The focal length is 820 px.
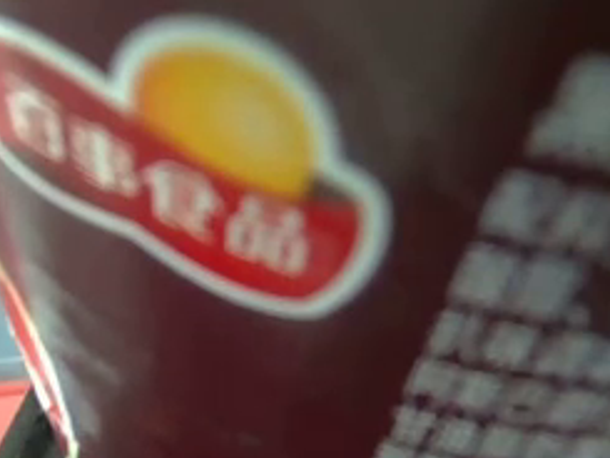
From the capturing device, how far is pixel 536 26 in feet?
0.094

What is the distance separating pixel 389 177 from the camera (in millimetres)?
32

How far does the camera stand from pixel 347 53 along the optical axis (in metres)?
0.029

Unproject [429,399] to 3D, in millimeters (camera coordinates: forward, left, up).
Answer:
(40, -6, -8)

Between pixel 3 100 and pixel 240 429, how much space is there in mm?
21

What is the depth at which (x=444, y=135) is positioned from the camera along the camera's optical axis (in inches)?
1.21

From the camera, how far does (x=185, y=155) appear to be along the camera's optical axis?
33 millimetres

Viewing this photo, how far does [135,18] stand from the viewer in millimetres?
30

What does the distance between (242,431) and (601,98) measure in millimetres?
24

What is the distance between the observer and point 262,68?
0.030 m

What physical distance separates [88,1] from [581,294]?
22 millimetres

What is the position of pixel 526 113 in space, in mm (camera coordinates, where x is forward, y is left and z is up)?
(30, -7, 4)

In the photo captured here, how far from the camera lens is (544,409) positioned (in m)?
0.039

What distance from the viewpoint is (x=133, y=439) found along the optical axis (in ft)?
0.156

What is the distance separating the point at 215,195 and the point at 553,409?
1.9 cm

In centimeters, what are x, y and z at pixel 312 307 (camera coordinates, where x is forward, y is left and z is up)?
(3.7, 0.0, -0.3)

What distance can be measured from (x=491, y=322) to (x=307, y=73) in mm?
14
